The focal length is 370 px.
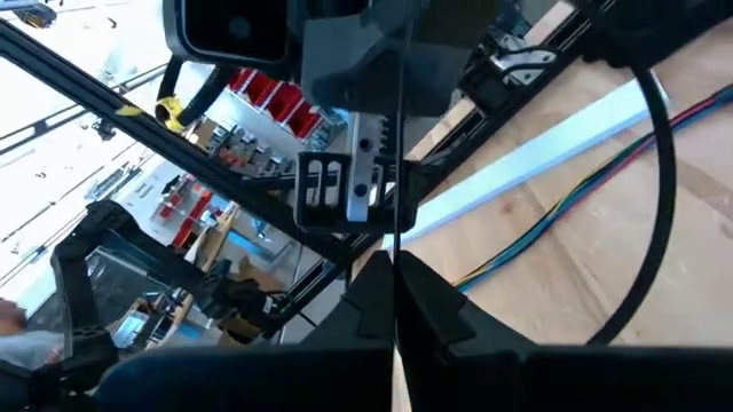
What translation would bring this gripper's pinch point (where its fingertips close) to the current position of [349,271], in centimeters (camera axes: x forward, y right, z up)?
(53.9, -3.8, -9.6)

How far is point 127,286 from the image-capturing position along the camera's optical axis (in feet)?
10.050

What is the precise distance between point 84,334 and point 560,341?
62.1 cm

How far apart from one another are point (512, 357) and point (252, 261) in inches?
139.10

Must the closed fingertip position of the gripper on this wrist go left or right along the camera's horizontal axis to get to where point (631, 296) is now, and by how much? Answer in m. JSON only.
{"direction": "right", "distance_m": 0.175}

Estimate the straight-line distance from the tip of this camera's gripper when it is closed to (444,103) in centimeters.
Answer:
7.2

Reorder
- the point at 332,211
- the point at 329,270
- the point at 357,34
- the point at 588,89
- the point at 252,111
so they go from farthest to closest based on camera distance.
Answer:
the point at 252,111 > the point at 329,270 > the point at 588,89 > the point at 332,211 > the point at 357,34

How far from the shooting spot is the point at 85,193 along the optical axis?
3516mm

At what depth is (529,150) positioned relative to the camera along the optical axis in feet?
1.408

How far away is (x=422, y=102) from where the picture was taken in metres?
0.142

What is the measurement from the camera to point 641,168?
307 millimetres

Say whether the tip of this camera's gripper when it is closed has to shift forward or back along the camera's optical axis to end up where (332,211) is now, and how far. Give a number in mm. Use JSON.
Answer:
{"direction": "forward", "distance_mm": 58}

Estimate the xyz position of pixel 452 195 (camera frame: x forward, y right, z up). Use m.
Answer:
(0.509, 0.119, 0.014)

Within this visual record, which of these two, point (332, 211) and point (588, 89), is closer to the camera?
point (332, 211)

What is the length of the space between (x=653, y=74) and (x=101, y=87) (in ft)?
2.201

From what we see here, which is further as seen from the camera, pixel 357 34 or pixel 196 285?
pixel 196 285

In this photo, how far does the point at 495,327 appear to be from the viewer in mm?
63

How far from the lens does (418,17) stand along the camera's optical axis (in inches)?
3.93

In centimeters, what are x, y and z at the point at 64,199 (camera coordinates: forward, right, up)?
(337.2, -275.6, 5.4)

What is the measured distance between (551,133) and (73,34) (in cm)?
409.0

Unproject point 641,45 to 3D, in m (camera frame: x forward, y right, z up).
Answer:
(0.362, 0.272, 0.158)

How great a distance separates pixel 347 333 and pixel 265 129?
4.210 meters

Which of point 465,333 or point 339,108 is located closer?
point 465,333

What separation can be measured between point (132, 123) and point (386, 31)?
0.558 m

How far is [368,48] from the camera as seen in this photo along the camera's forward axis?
115 mm

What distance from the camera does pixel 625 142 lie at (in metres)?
0.334

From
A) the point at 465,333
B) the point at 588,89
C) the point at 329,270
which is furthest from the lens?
the point at 329,270
